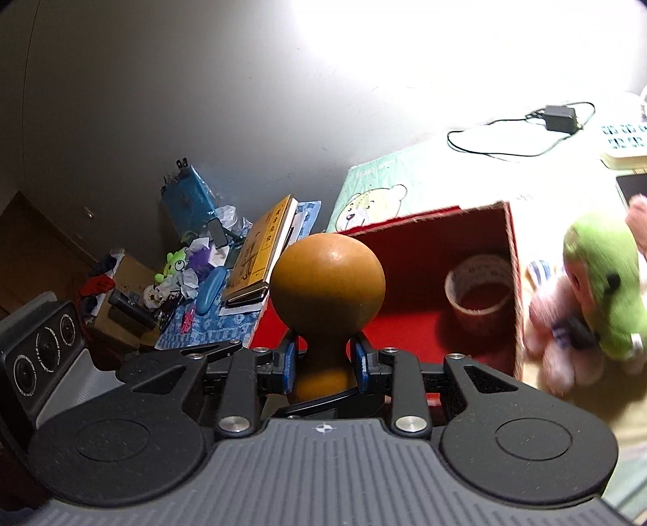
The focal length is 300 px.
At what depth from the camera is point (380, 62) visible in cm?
50.0

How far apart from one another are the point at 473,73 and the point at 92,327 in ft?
4.787

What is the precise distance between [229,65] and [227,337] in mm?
632

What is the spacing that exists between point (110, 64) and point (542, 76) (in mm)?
1115

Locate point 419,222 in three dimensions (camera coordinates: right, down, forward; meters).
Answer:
(0.099, -0.042, 0.308)

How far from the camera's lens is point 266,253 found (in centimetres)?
64.4

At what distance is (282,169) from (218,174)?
229 millimetres

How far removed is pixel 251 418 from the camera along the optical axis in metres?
0.058

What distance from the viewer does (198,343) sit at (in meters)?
0.691

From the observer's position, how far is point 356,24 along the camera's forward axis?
443 mm

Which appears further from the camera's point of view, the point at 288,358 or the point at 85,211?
the point at 85,211

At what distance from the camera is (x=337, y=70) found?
0.537 metres

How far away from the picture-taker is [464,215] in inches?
11.02

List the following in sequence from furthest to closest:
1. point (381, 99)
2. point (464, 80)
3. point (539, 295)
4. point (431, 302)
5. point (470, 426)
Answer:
point (381, 99), point (464, 80), point (431, 302), point (539, 295), point (470, 426)

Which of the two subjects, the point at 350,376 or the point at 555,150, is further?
the point at 555,150

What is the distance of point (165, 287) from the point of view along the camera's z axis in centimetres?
95.9

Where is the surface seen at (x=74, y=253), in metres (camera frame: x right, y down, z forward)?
(-2.095, -0.079, 1.860)

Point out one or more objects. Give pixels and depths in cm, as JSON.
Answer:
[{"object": "tape roll", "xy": [479, 297], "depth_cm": 34.4}]
